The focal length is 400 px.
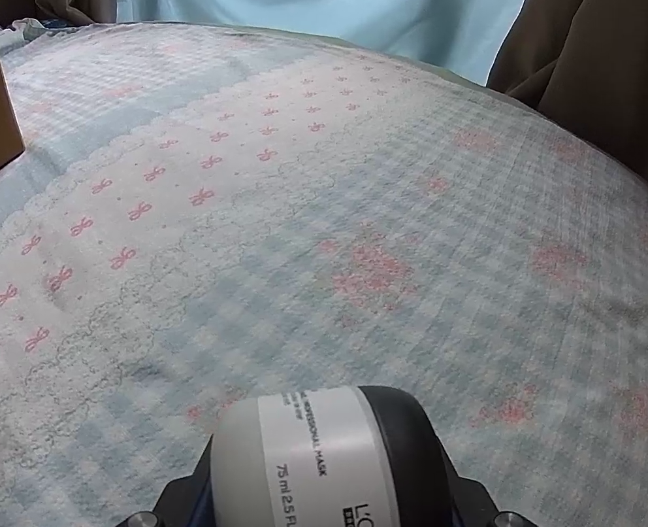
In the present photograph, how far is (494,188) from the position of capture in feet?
0.872

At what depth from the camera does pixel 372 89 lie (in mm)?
383

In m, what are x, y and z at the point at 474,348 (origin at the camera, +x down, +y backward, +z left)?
(0.035, -0.164, -0.066)

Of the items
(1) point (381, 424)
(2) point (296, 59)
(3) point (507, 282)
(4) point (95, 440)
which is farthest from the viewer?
(2) point (296, 59)

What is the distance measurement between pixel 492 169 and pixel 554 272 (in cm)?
11.1

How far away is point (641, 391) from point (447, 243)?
0.448ft

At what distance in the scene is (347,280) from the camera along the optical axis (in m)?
0.187

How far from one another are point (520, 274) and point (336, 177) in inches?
4.93

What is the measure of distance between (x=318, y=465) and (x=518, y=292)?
0.534ft

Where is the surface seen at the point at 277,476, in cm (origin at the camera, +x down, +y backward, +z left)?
(3.9, -6.7, 0.9)

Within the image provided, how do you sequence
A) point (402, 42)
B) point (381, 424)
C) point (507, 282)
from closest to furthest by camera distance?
1. point (381, 424)
2. point (507, 282)
3. point (402, 42)

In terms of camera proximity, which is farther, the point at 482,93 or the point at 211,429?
the point at 482,93

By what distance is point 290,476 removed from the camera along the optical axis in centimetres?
6.7

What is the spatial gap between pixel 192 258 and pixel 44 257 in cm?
9.5

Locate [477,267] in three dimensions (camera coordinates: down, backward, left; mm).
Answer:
(0, -203, -81)

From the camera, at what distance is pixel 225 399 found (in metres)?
0.139

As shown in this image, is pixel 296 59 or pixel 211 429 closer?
pixel 211 429

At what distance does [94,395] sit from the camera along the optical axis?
13.5 centimetres

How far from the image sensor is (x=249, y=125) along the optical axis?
0.989ft

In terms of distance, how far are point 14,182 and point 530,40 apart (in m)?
0.623

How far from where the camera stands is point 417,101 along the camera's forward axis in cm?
37.3

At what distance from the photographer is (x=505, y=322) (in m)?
0.176

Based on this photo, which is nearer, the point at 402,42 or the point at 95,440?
the point at 95,440
